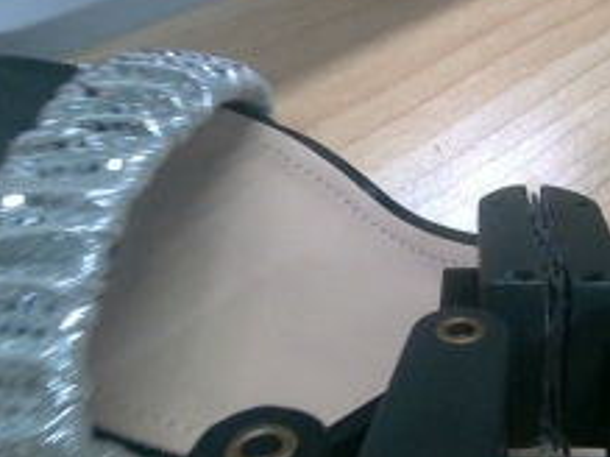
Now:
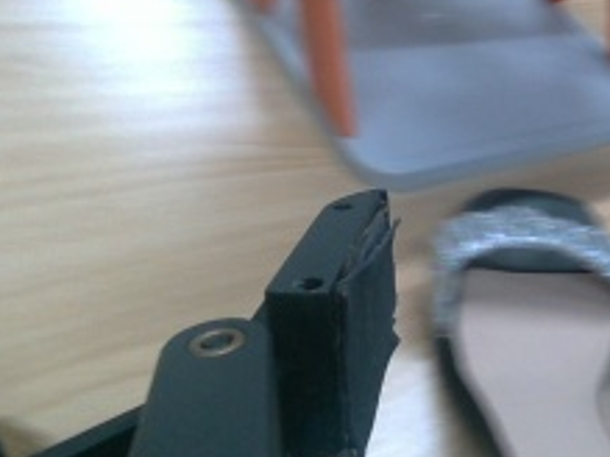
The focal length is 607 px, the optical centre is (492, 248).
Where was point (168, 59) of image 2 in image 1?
out of view
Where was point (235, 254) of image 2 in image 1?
out of view
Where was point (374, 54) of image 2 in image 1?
out of view
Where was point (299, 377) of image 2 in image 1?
on the gripper
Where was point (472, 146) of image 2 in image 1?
out of view
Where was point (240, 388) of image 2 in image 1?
on the gripper
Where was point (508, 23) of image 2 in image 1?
out of view
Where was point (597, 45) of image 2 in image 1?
out of view
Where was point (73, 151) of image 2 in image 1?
out of view
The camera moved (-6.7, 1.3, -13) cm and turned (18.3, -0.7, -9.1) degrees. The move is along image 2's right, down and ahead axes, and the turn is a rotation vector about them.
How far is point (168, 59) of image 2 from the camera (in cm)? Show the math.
In image 1: out of view, so can't triangulate
Estimated depth ≈ 30.7 cm
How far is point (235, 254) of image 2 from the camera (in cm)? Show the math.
In image 1: out of view, so can't triangulate
Estimated depth ≈ 24.4 cm
